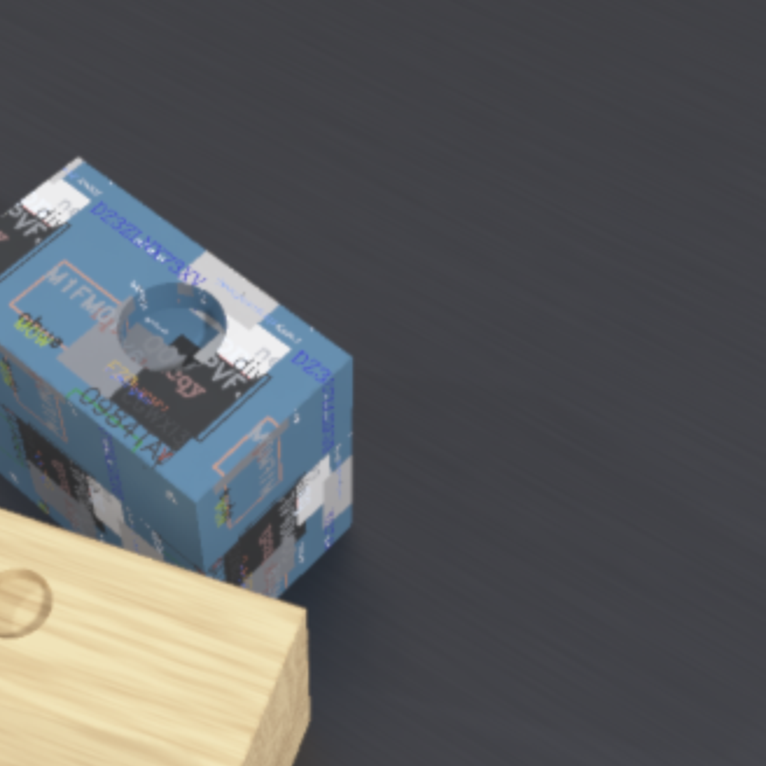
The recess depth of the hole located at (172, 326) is 1 centimetre.
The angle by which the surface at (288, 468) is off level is 90°.
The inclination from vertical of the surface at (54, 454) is 0°.
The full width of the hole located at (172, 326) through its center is 2 centimetres.
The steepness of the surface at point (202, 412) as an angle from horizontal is 0°.
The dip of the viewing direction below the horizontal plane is 56°.
